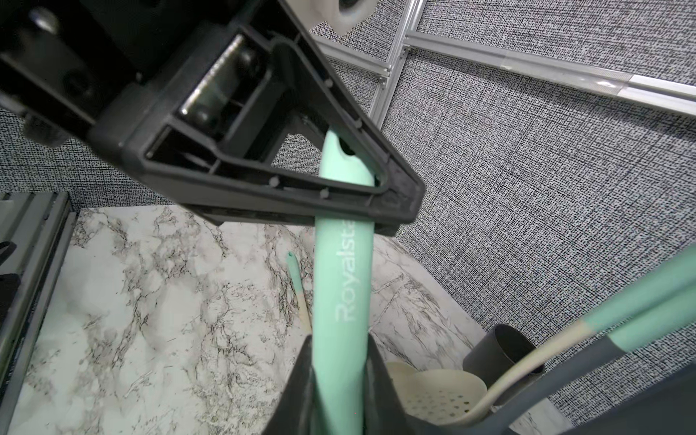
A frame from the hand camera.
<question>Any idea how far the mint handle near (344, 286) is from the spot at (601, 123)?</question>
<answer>0.581 metres</answer>
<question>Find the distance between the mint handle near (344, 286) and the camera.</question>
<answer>0.076 metres</answer>
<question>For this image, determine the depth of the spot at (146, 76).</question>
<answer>0.066 metres</answer>
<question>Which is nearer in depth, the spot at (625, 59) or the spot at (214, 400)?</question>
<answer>the spot at (214, 400)</answer>
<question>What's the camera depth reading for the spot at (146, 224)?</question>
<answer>0.514 metres</answer>
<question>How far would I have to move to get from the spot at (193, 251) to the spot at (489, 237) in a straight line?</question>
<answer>0.653 metres</answer>
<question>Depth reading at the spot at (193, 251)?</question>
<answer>0.492 metres</answer>
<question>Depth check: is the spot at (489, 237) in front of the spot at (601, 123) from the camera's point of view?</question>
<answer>no</answer>
